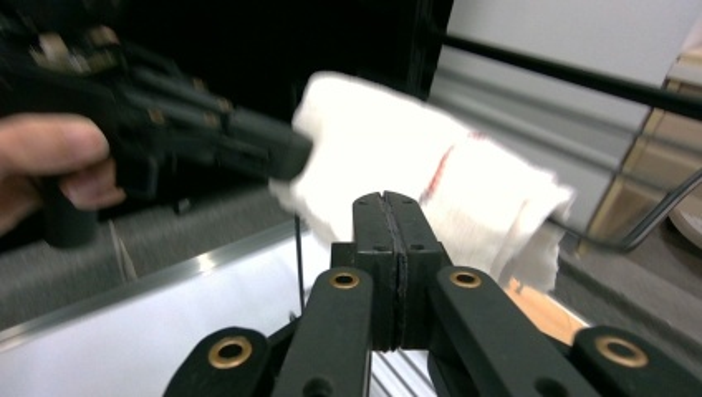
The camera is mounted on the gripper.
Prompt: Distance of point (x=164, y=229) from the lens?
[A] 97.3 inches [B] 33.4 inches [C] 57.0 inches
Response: C

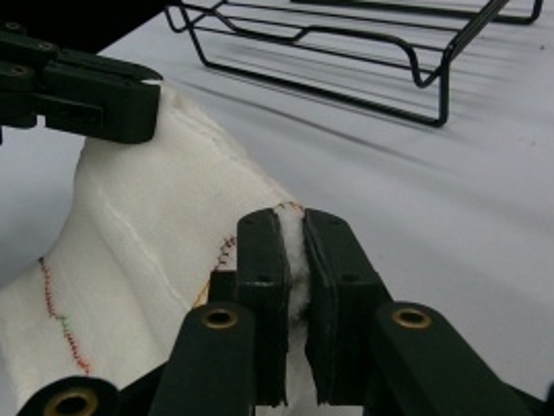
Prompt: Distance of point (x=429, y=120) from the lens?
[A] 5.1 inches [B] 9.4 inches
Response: B

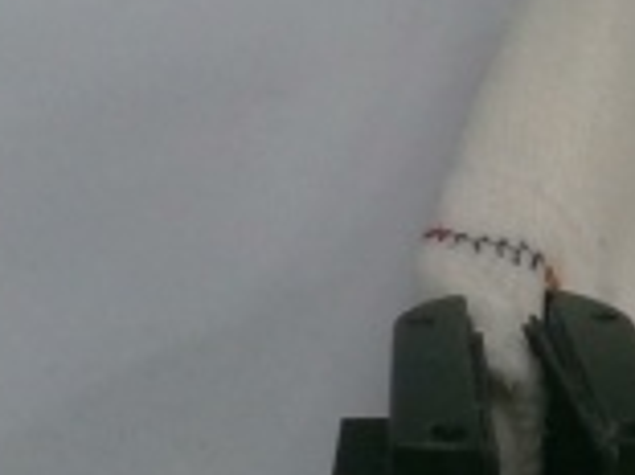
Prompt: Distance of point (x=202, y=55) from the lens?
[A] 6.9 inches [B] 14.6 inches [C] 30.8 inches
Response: A

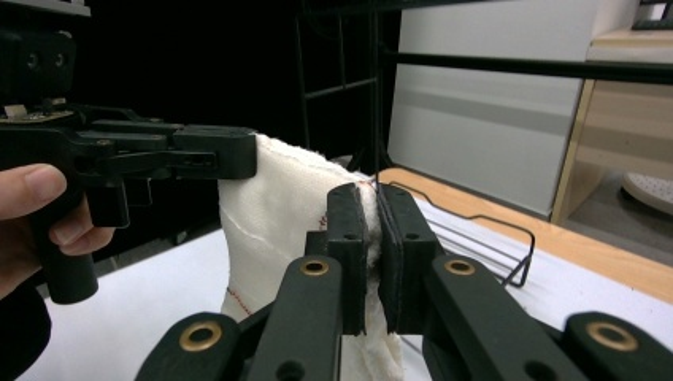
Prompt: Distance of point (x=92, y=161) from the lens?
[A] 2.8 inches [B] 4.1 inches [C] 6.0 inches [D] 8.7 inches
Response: C

